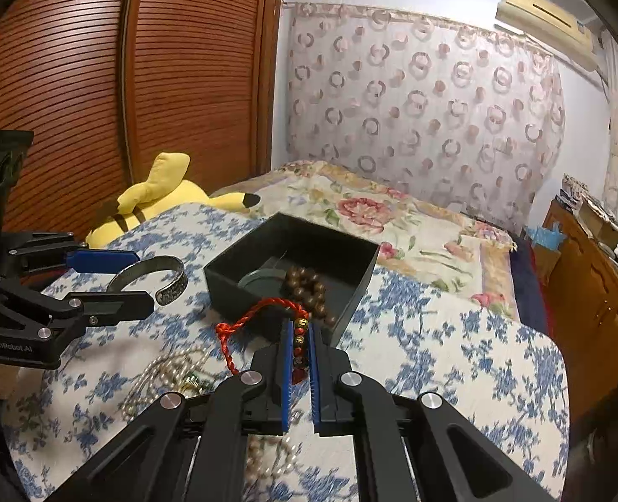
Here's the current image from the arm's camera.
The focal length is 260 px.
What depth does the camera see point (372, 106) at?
Estimated at 175.3 centimeters.
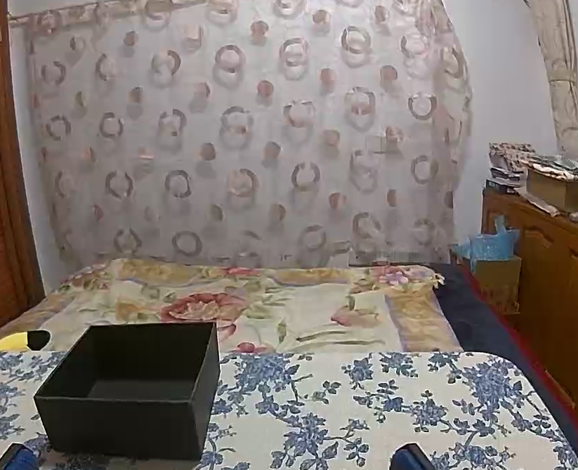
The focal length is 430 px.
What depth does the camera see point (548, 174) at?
Estimated at 152.8 centimeters.
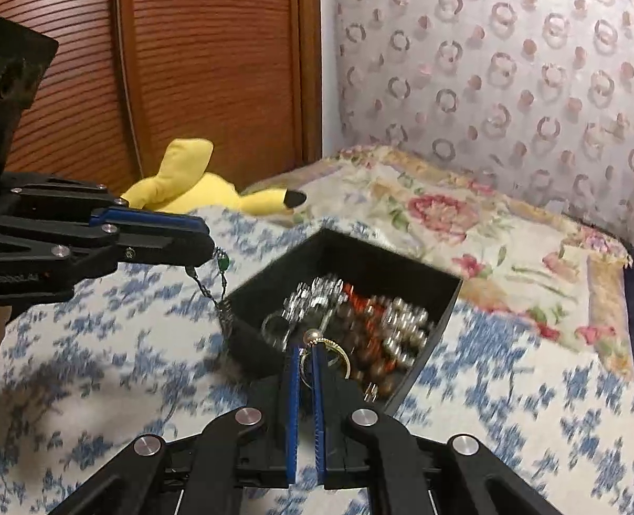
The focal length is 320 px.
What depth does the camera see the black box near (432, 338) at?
Estimated at 17.7 centimeters.
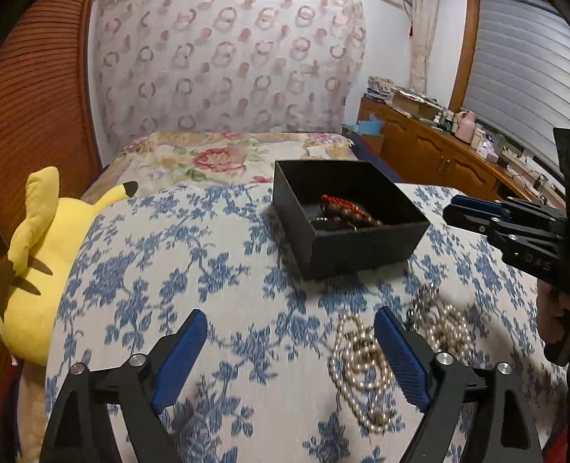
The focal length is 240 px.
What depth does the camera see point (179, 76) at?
Estimated at 146.8 centimeters.
